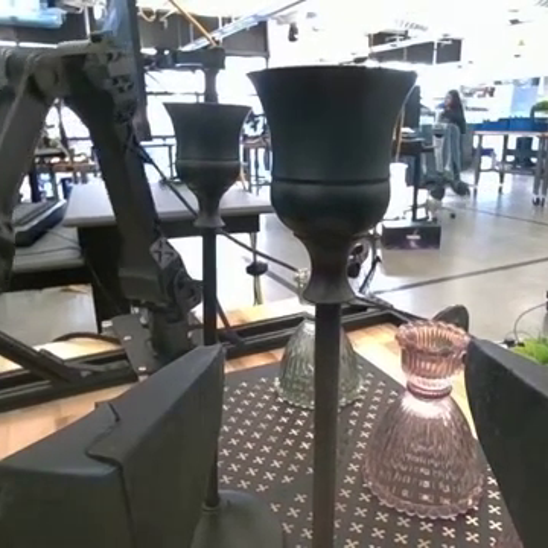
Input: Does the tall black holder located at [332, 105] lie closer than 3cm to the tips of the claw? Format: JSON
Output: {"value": false}
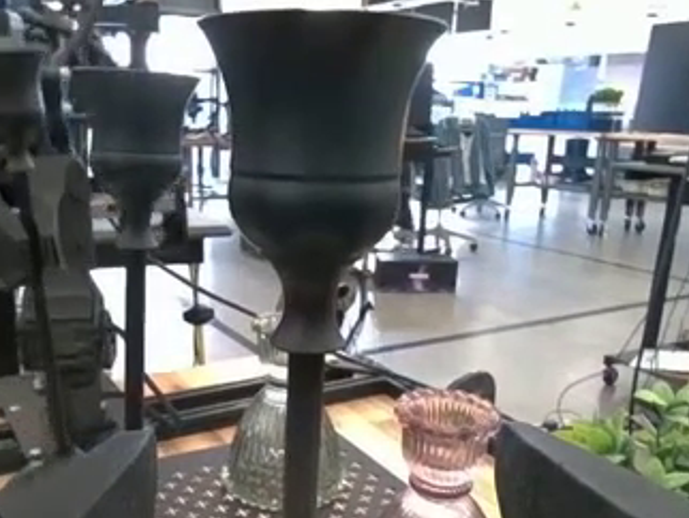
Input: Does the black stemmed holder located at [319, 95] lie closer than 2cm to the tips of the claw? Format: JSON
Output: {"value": false}
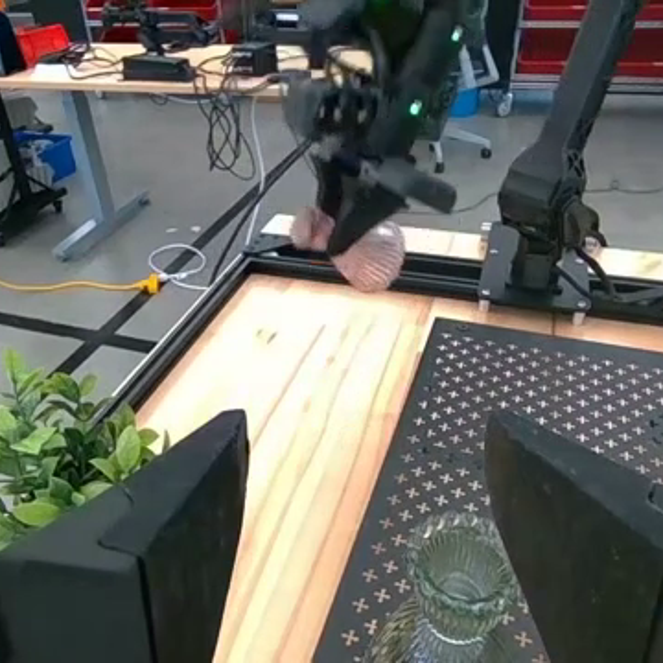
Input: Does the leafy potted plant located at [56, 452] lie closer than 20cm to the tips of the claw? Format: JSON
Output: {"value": false}
